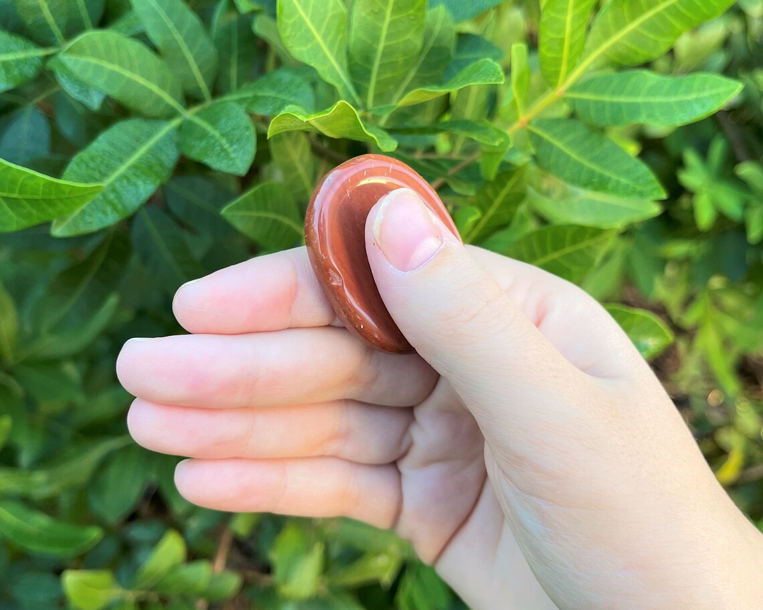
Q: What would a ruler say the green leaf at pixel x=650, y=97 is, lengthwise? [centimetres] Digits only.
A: 4.0
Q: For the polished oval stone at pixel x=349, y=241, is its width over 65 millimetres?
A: Nope
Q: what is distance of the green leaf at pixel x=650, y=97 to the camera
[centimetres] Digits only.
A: 18.7
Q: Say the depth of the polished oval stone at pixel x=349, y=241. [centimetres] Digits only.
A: 18.5
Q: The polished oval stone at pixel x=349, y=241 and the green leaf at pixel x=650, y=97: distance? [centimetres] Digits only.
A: 7.6
